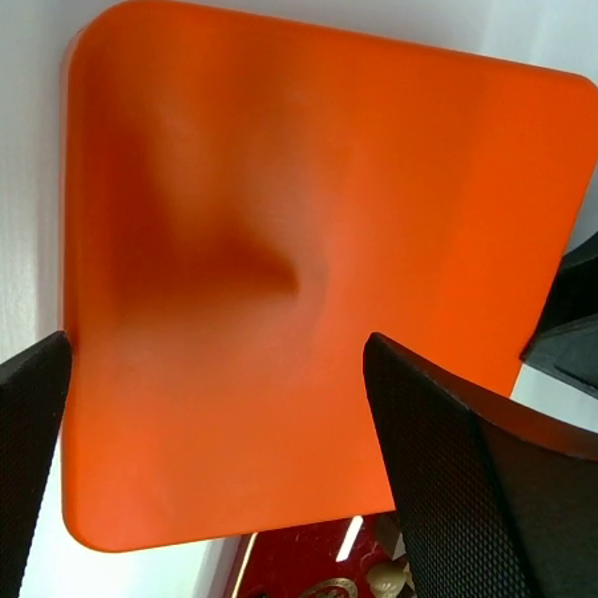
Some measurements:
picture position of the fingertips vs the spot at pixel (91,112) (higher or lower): Lower
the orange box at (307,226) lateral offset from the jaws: Right: 2.8 centimetres
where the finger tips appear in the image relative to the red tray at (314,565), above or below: Above
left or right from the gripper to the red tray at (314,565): Right
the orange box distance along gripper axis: 3.3 centimetres
